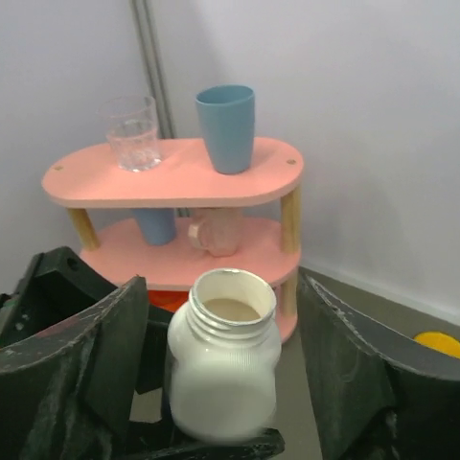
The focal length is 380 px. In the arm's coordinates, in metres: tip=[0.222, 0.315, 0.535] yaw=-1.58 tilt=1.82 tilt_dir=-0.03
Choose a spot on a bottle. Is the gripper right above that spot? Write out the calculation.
Bottle: pixel (223, 335)
Spot straight below the gripper: (228, 319)
Gap right in the image ≈ -0.001 m
Gap up in the image ≈ -0.015 m
Image right, in the arm's axes = (cos(yaw), sin(yaw)) = (cos(-1.58), sin(-1.58)) = (-0.009, -1.000)
Image up, in the arm's axes = (-sin(yaw), cos(yaw)) = (1.000, -0.009)
Move = gap right × image right + gap up × image up = -0.001 × (-0.009, -1.000) + (-0.015) × (1.000, -0.009) = (-0.015, 0.001) m
Target = tip + move = (0.222, 0.315) + (-0.015, 0.001) = (0.207, 0.316) m
Length of the move = √((-0.015)² + 0.001²) = 0.015 m
Lined up (within 0.02 m)? 0.015 < 0.02, so yes
